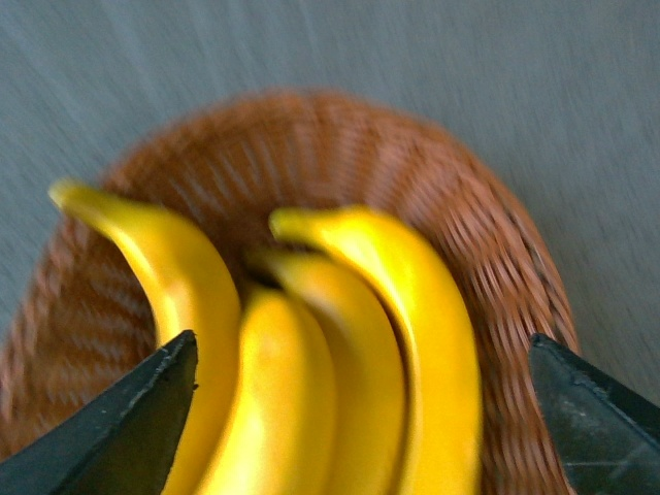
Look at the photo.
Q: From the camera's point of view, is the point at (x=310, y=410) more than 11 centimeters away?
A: Yes
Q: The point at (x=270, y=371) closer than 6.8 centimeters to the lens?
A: No
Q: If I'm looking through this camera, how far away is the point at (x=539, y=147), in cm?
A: 28.9 centimeters
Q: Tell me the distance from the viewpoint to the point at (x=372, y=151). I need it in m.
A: 0.225 meters
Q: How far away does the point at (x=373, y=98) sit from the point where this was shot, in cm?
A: 30.1 centimeters
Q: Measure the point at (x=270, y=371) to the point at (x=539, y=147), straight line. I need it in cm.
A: 24.8 centimeters
